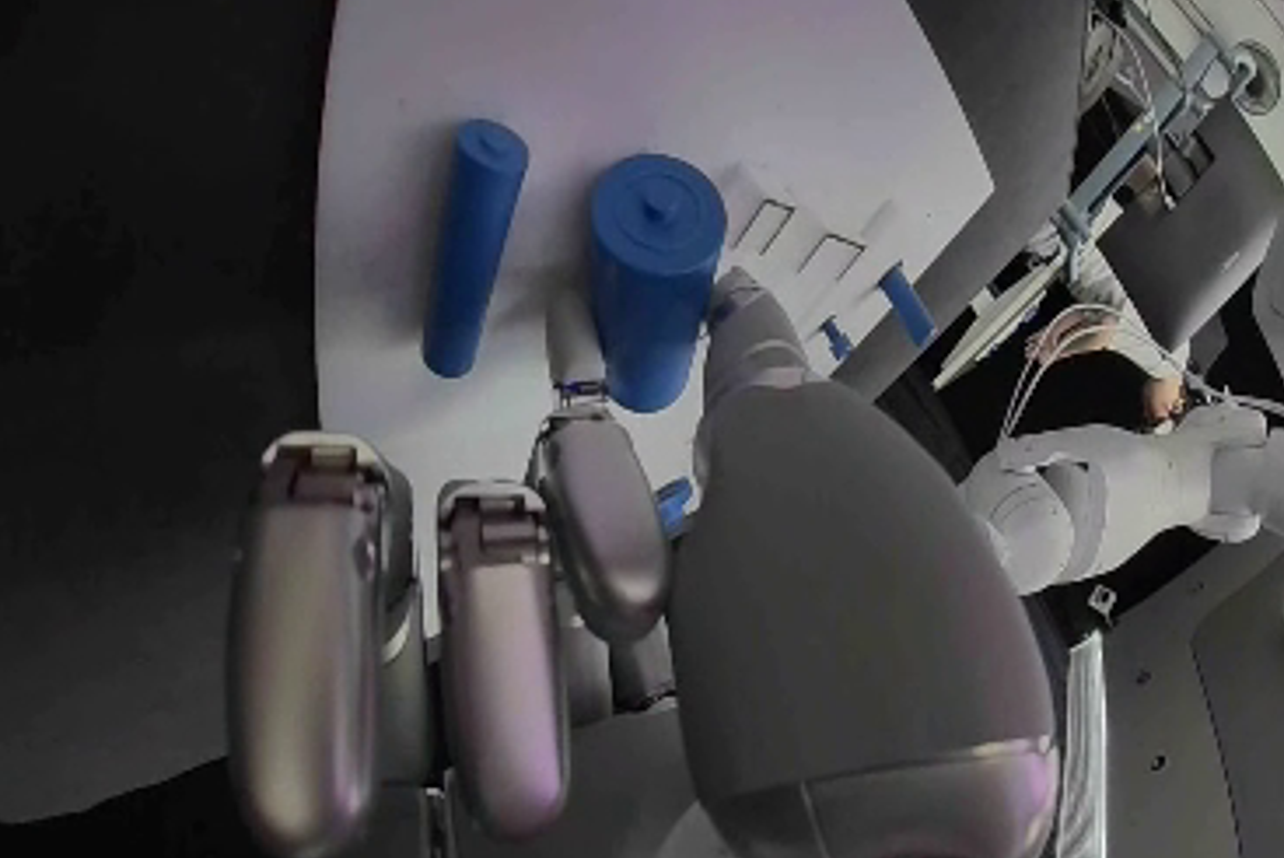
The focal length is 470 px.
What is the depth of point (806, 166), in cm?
15.7
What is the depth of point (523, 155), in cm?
8.2
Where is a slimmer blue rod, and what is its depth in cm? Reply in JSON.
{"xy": [470, 246], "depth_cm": 8.5}
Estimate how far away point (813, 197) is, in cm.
17.5
